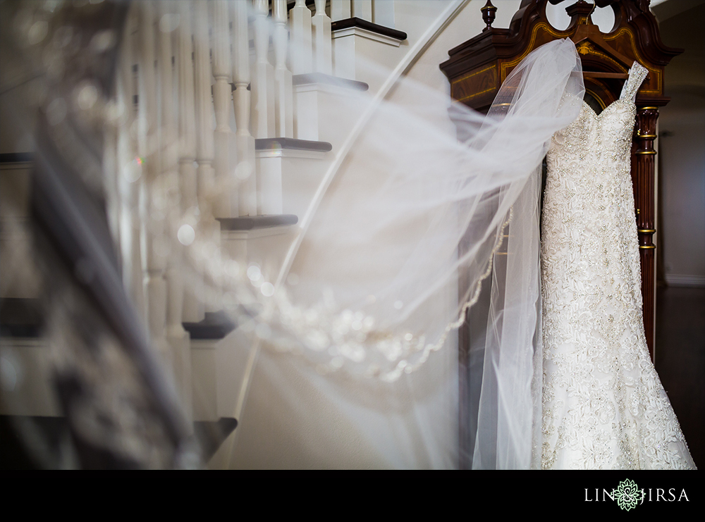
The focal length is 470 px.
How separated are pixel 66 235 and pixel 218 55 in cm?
60

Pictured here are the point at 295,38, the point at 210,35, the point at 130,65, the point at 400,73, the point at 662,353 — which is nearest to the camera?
the point at 130,65

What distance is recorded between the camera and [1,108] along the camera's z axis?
1.14 m

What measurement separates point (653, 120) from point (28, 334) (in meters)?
2.02

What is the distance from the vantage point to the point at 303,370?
4.97 ft

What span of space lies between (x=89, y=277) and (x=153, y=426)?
1.25ft

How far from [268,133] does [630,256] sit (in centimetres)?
128

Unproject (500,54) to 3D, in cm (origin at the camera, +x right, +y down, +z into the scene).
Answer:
(48, -67, 151)

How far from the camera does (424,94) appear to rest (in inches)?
72.4

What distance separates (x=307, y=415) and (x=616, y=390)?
102 centimetres

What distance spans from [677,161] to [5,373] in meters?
6.53

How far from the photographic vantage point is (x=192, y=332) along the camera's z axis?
110 centimetres

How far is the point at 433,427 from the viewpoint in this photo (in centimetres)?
177

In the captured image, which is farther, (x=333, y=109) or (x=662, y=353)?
(x=662, y=353)

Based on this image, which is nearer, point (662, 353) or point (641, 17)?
point (641, 17)

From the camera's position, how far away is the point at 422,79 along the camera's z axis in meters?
1.84

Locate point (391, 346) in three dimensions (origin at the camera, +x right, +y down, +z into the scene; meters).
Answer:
(0.12, 0.27, 1.47)

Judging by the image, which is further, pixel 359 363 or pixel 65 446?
pixel 359 363

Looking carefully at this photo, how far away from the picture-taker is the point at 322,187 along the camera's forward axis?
1.52 meters

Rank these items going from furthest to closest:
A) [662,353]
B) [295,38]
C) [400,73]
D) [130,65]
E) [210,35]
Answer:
1. [662,353]
2. [400,73]
3. [295,38]
4. [210,35]
5. [130,65]

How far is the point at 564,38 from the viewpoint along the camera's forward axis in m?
1.54

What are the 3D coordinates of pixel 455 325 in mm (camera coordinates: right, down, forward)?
(331, 208, 1492)

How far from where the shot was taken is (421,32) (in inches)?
71.2
